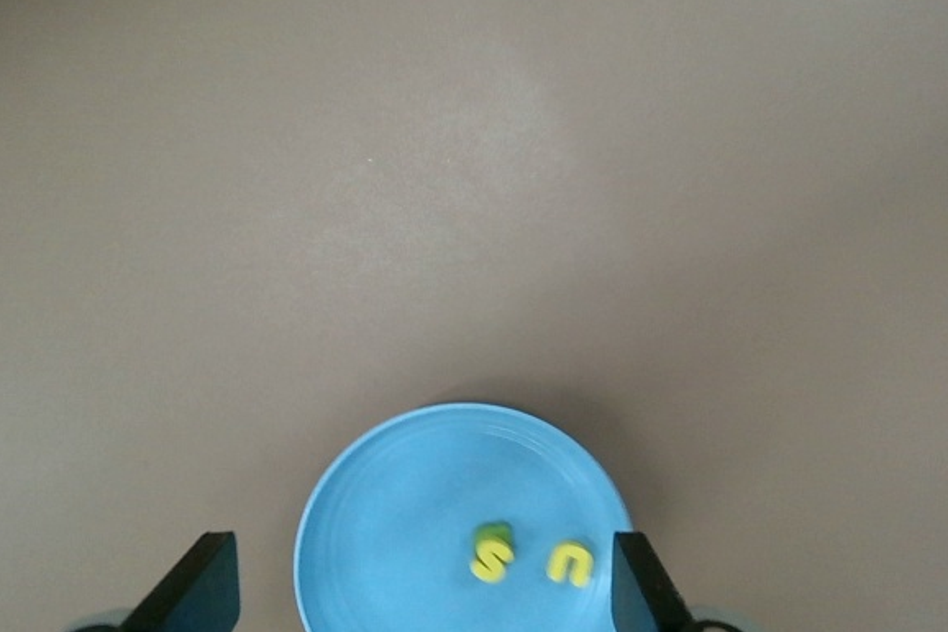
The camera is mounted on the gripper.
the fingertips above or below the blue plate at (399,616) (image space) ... above
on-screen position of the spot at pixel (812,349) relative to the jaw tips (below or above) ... above
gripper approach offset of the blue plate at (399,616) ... 21.1 centimetres
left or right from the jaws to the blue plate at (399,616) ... left
